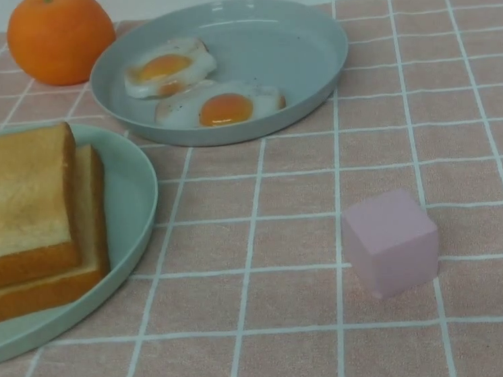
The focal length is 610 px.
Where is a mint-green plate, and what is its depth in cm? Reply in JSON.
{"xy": [131, 202], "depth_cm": 35.8}
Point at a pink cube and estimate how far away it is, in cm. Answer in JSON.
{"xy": [391, 241], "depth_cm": 27.4}
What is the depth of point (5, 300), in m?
0.297
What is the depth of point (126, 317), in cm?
30.4
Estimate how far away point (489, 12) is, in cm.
49.6
